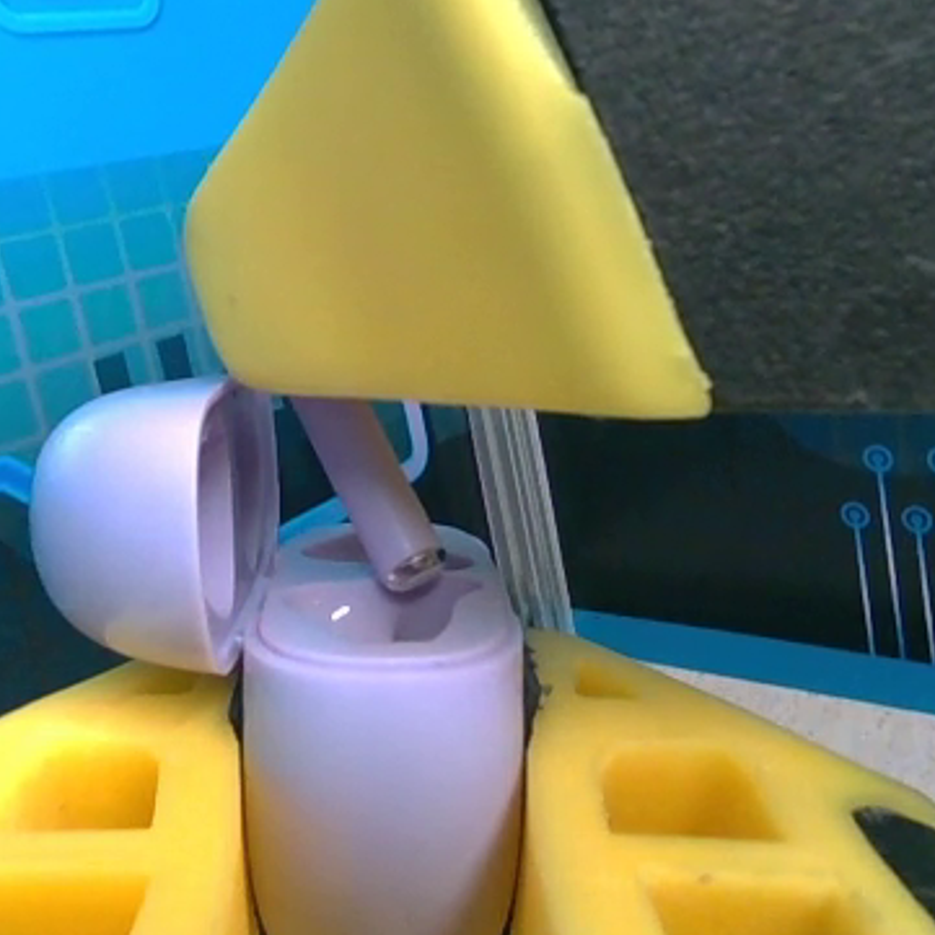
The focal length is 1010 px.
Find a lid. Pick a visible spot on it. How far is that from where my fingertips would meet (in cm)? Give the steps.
Where the fingertips would meet: pixel (386, 695), depth ~ 9.3 cm
Lid: pixel (156, 483), depth ~ 7.0 cm
Ahead = object depth - fingertip depth = 7.0 - 9.3 = -2.3 cm
Right of the fingertips ~ -1.6 cm
Down from the fingertips ~ -2.3 cm
Total distance = sqrt(ahead**2 + right**2 + down**2) = sqrt((-2.3)**2 + (-1.6)**2 + (-2.3)**2) = 3.6 cm
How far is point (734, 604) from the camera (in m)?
0.717
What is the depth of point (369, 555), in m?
0.084
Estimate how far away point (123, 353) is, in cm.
57.7
